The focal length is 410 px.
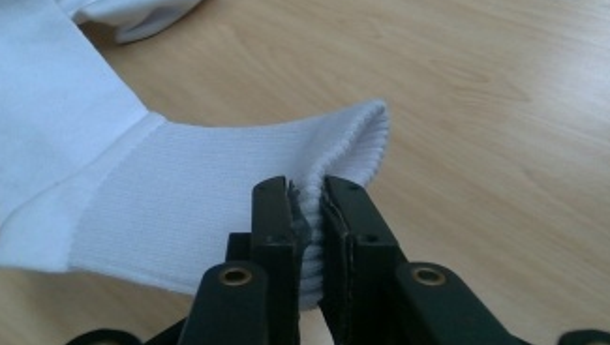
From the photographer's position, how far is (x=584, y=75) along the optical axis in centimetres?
26.3

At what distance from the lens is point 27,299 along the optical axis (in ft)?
0.597

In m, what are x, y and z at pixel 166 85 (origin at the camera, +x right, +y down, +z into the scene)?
(-0.090, -0.057, 0.260)

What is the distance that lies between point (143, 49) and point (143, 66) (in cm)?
1.8

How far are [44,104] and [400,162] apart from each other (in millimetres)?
182

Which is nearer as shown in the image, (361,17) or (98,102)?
(98,102)

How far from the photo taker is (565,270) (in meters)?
0.194

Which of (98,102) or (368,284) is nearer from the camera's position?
(368,284)

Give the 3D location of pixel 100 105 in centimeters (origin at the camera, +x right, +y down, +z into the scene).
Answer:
(-9.6, -3.2, 18.5)

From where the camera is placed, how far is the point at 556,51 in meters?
0.275

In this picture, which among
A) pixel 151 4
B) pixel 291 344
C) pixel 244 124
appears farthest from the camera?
pixel 151 4

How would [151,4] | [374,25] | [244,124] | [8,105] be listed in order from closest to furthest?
[8,105]
[244,124]
[151,4]
[374,25]

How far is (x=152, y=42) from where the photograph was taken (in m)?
0.283

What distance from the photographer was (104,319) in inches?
6.99

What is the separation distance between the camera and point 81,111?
18.2 cm

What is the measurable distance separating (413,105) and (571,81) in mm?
97

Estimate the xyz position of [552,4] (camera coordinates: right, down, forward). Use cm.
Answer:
(17.1, -11.6, 30.1)

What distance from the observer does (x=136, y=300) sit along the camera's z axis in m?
0.183

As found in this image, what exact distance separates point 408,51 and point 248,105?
11.2cm

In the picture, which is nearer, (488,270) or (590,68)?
(488,270)

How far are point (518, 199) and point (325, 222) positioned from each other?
0.161 m

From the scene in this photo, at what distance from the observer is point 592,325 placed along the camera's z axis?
181 mm

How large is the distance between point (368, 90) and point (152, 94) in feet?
0.445
